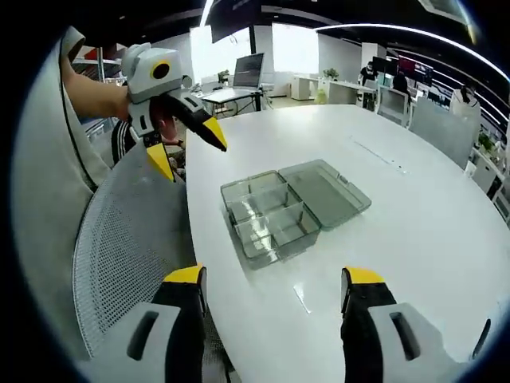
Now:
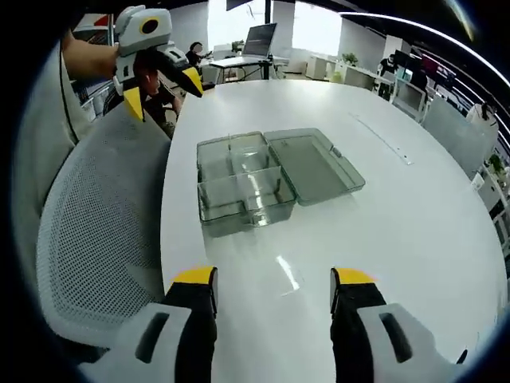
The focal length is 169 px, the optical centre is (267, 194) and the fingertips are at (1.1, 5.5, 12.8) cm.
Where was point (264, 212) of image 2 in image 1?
[295, 244]
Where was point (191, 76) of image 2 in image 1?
[213, 128]
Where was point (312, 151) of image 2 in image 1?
[322, 181]
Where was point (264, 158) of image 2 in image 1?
[283, 194]
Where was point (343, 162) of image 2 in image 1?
[350, 187]
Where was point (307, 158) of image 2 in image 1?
[319, 188]
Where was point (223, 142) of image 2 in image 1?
[244, 183]
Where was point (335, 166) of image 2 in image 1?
[344, 192]
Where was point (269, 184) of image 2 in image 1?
[292, 217]
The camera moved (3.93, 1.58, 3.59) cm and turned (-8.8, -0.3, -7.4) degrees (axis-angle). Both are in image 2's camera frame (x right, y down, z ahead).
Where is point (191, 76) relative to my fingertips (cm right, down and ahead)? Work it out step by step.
In image 1: (213, 128)
Lens distortion: too large to triangulate
Depth ~ 15.9 cm
Right of the camera ~ -9.7 cm
Down from the camera ~ -15.0 cm
Offset = (right, down, depth) - fingertips = (-9.7, -15.0, 15.9) - (1.1, 5.5, 12.8) = (-10.8, -20.5, 3.1) cm
Between the fingers? no
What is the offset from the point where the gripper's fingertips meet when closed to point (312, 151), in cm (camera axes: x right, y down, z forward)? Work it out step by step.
In image 1: (322, 181)
Lens distortion: small
With the camera's turn undone = (322, 181) rotated by (8.8, 0.3, 7.4) degrees = (327, 162)
Parallax in x = 327 - 312 = 15 px
Pixels from centre = 327 - 267 = 60 px
Depth = (focal length * move right - pixels from centre * move ahead) / parallax = (169 * 3.93 - 60 * 3.59) / 15 = (664.17 - 215.4) / 15 = 448.77 / 15 = 29.9 cm
Right of the camera ~ 8.4 cm
Down from the camera ~ -8.0 cm
Offset = (right, down, depth) - fingertips = (8.4, -8.0, 29.9) - (1.1, 5.5, 12.8) = (7.3, -13.5, 17.1) cm
Between the fingers? no
